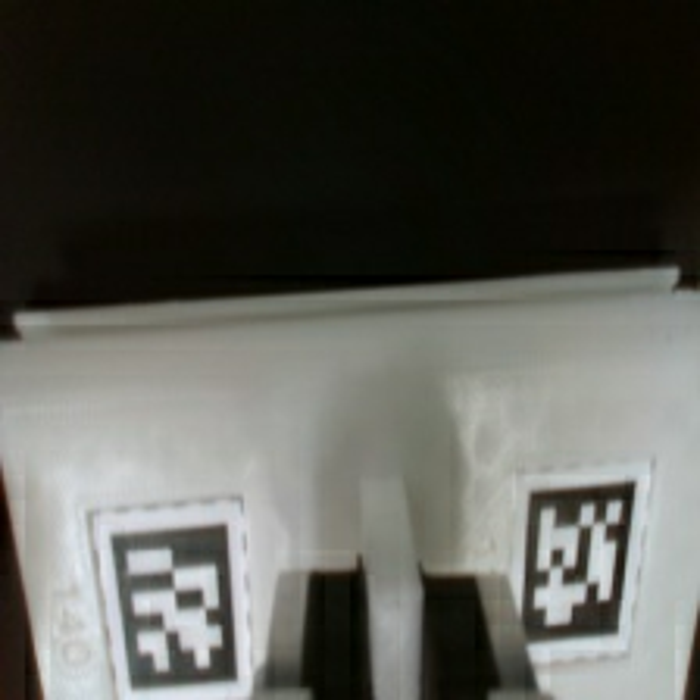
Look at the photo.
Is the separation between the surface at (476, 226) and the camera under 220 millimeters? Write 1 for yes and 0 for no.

1

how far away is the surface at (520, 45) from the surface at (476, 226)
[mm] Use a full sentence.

The vector from the surface at (476, 226) to the surface at (520, 45) has a length of 20 millimeters.

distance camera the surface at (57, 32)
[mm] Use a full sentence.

The range from the camera to the surface at (57, 32) is 84 millimeters.

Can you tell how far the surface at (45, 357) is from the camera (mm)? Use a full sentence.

The surface at (45, 357) sits 76 millimeters from the camera.

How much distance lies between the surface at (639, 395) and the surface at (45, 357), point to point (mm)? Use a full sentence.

The Euclidean distance from the surface at (639, 395) to the surface at (45, 357) measures 97 millimeters.

